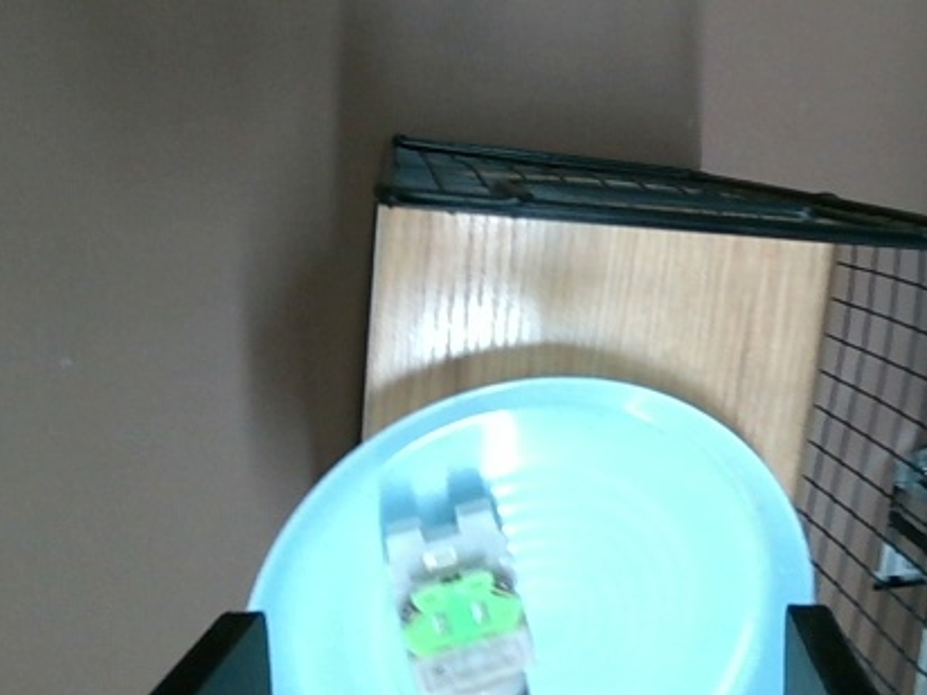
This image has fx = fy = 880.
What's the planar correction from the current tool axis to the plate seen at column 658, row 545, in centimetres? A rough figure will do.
Right: 3 cm, then down: 4 cm.
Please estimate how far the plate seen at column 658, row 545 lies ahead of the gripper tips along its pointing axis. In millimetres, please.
Around 137 mm.
